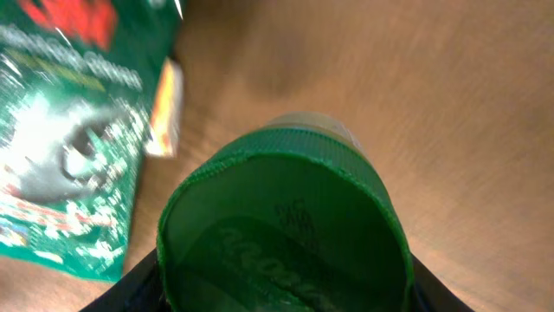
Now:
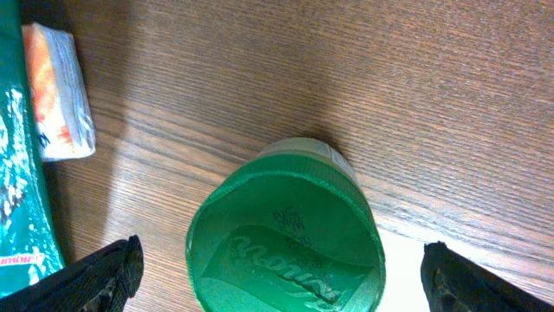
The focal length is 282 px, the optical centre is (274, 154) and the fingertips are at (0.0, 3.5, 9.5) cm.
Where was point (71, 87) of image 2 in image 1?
[175, 109]
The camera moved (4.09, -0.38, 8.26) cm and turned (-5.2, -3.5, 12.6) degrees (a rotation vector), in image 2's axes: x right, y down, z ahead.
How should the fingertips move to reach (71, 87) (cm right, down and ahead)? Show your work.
Same point in image 1: (175, 109)
Lens distortion: small
With the camera's turn undone = (175, 109) rotated by (5.2, 3.5, -12.6) degrees = (182, 105)
Parallax in x = 182 − 71 = 111 px
Pixels from centre = 182 − 274 = -92 px
Depth = (focal length × move right − pixels from centre × move ahead) ÷ parallax = (282 × 4.09 − (-92) × 8.26) ÷ 111 = (1153.38 − (-759.92)) ÷ 111 = 1913.3 ÷ 111 = 17.2 cm
Right of the camera ≈ -12.6 cm
Down from the camera ≈ -4.1 cm
Offset = (right, down, depth) − fingertips = (-12.6, -4.1, 17.2) − (0.0, 3.5, 9.5) = (-12.6, -7.6, 7.7) cm
Would closing now pinch that exact spot? no
